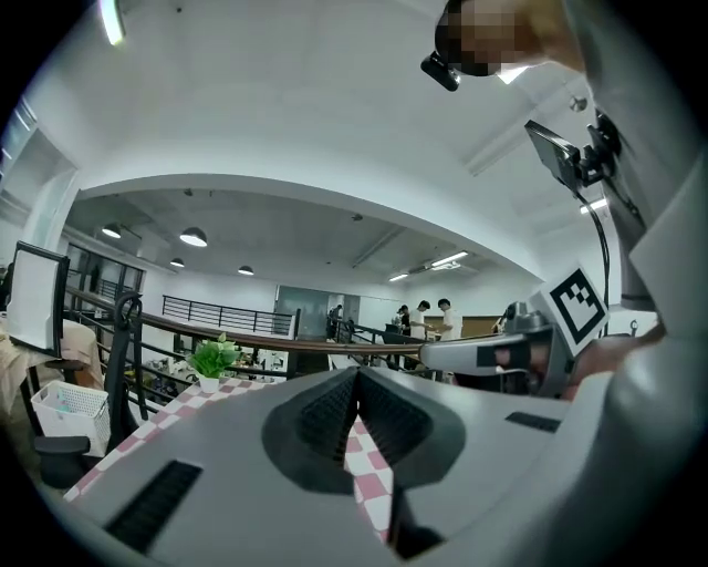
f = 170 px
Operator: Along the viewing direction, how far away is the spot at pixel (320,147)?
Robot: 50.3 in.
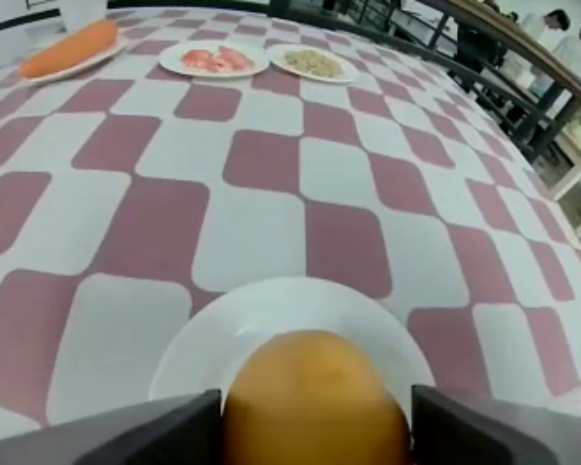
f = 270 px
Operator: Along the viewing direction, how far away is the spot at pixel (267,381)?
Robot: 3.6 in.
